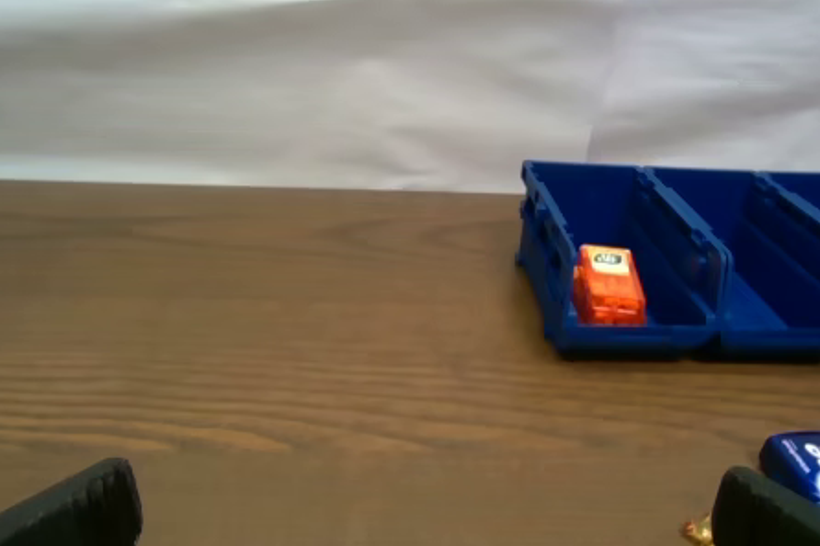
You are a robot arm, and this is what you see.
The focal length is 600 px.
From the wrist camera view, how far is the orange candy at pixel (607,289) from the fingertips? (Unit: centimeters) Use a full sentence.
The orange candy at pixel (607,289) lies roughly 32 centimeters from the fingertips.
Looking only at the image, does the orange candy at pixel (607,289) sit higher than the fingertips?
Yes.
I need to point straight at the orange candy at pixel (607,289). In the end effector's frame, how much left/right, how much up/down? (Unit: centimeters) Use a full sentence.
To line the gripper up with the orange candy at pixel (607,289) in its own frame, it should move 11 centimeters to the right and 11 centimeters down.
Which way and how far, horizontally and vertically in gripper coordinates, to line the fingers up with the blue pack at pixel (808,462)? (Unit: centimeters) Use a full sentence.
The alignment correction needed for the blue pack at pixel (808,462) in the tool frame is 19 centimeters to the right and 14 centimeters down.
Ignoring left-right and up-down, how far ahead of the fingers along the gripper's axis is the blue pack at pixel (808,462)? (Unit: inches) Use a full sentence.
Along the tool axis, the blue pack at pixel (808,462) sits beyond the tool tip by 7 inches.
